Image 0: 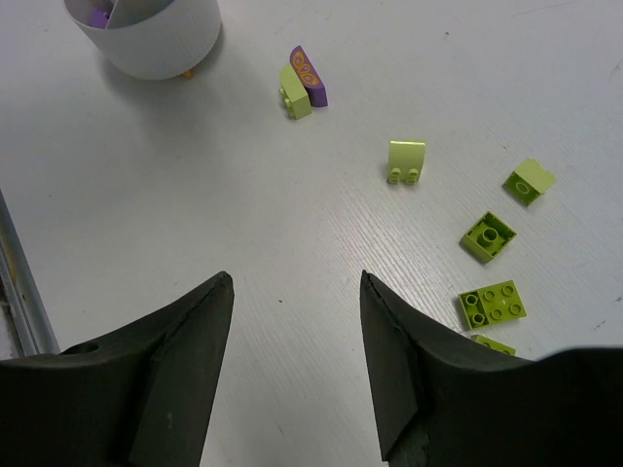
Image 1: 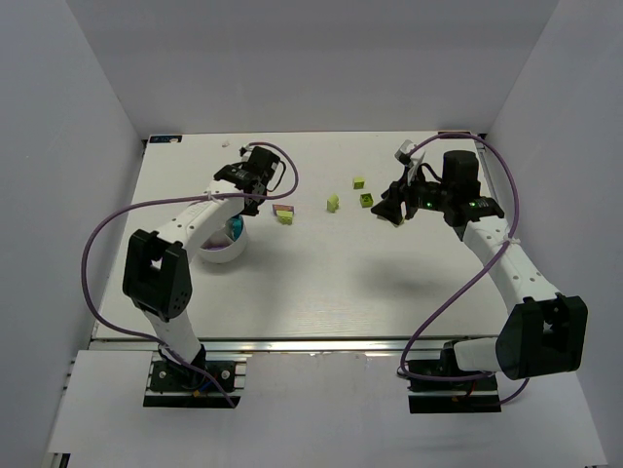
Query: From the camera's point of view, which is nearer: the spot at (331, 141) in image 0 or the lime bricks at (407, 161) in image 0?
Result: That's the lime bricks at (407, 161) in image 0.
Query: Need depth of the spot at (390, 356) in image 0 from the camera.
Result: 9.4 cm or so.
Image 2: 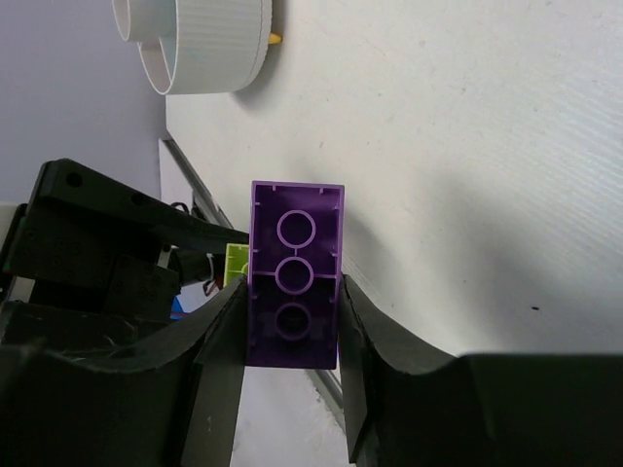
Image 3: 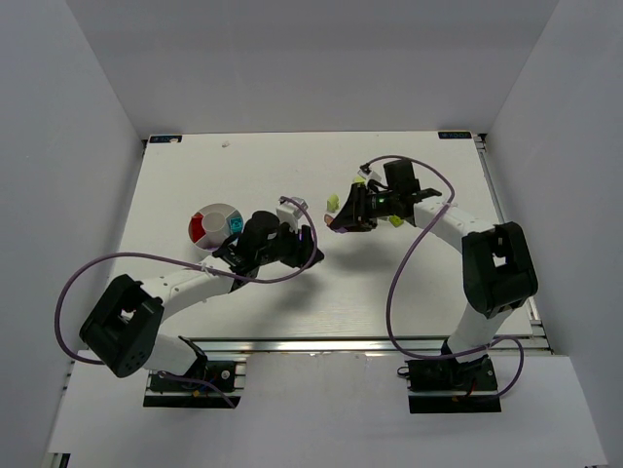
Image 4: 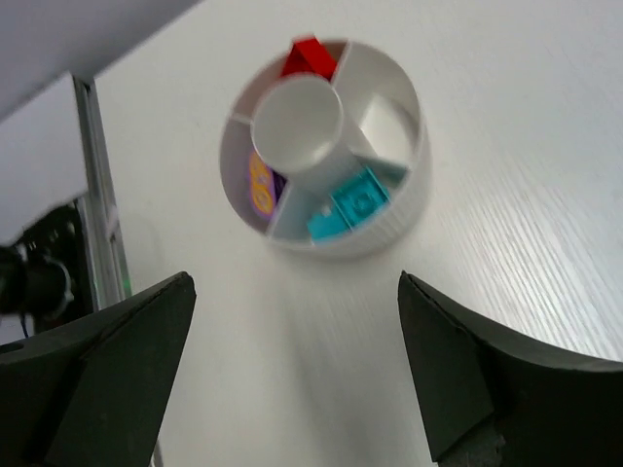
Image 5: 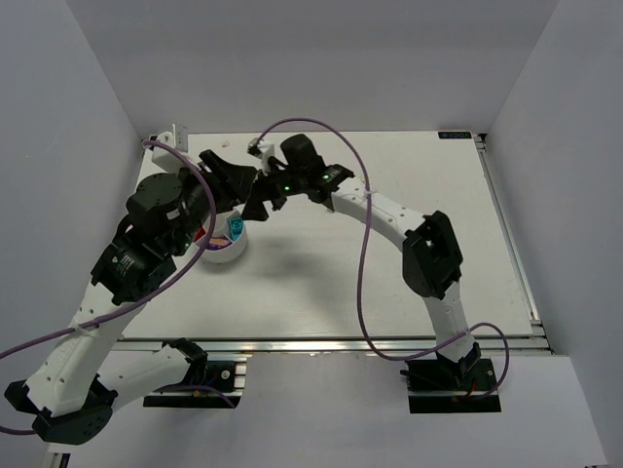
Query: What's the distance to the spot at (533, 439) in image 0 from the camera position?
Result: 4.1 cm, roughly.
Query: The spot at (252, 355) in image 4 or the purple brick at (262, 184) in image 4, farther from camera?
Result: Probably the spot at (252, 355) in image 4.
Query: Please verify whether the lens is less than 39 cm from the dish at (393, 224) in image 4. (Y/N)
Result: Y
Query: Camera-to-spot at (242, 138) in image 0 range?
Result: The depth is 42.5 cm.
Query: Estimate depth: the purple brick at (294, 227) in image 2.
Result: It's about 13.5 cm away.
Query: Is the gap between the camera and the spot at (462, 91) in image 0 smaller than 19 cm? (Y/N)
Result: N
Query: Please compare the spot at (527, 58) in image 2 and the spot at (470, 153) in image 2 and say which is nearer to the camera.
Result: The spot at (527, 58) in image 2, I think.
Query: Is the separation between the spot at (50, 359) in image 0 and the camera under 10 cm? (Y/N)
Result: Y
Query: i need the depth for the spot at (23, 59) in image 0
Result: Looks like 50.9 cm.
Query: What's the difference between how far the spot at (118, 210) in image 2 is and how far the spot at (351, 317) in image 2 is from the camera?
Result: Around 10.4 cm, I think.
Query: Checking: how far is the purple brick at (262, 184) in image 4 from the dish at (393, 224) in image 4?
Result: Approximately 9.6 cm.
